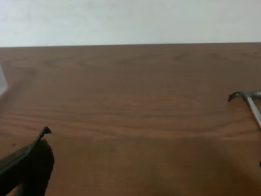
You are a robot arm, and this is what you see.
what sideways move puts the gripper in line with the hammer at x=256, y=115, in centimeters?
15.8 to the right

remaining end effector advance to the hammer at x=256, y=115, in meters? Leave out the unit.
0.220

